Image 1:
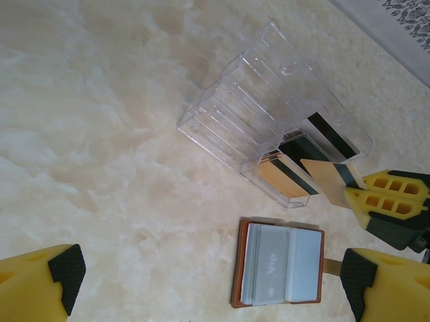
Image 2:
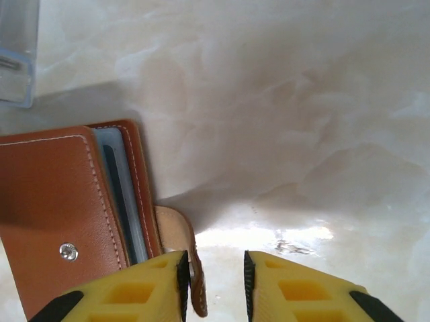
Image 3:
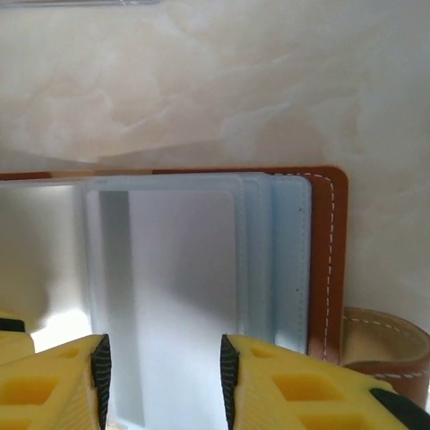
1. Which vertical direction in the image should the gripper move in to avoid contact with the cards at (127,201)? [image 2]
Down.
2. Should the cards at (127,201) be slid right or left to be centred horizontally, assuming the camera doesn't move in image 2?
Right.
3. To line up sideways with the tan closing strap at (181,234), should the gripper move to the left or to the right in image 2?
Left.
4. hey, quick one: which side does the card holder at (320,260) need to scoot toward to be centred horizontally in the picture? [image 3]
Left.
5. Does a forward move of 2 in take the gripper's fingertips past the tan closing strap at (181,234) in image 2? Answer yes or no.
Yes.
